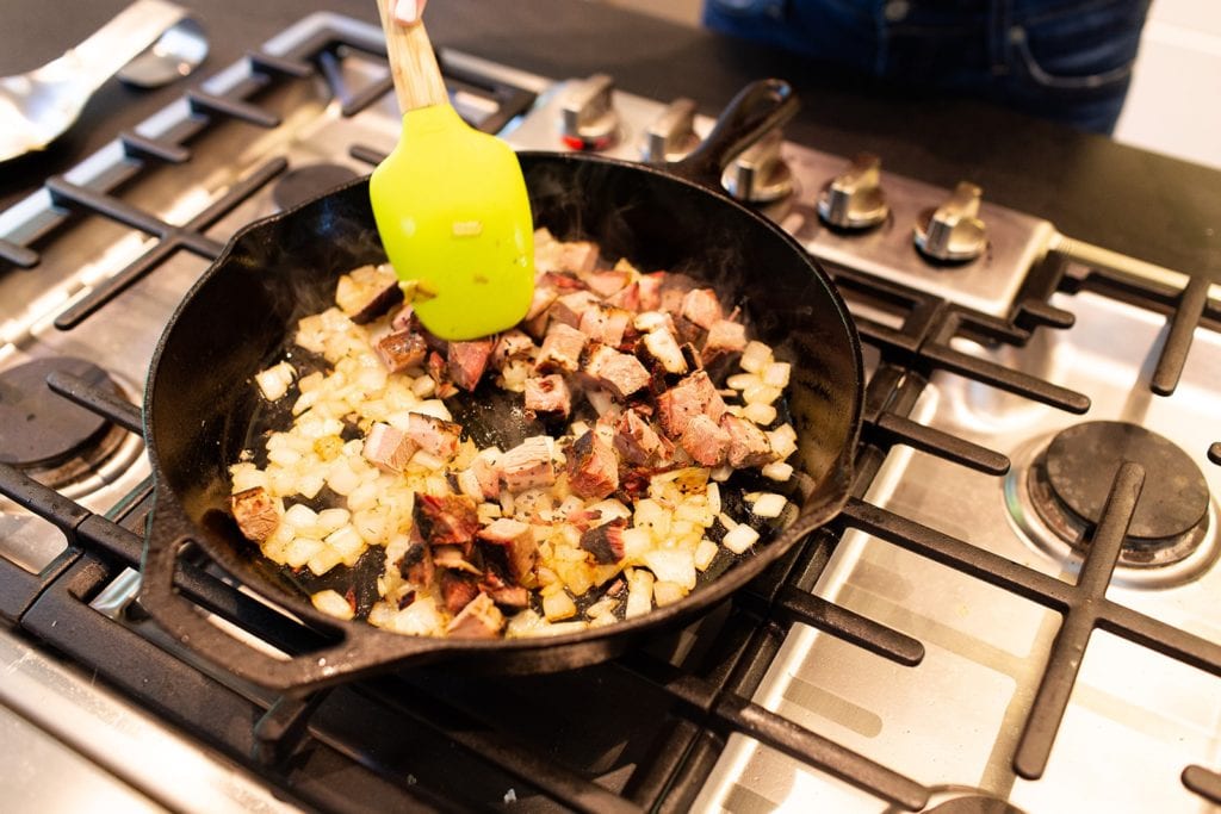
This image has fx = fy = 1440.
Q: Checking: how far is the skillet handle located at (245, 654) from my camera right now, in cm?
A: 48.5 centimetres.
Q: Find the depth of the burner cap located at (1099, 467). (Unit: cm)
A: 61.7 centimetres.
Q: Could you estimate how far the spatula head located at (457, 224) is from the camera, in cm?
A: 63.1 centimetres.
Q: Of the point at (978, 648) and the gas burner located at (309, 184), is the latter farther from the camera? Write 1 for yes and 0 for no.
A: 1
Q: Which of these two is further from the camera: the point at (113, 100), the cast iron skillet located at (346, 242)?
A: The point at (113, 100).
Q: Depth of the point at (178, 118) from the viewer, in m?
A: 0.791 metres.
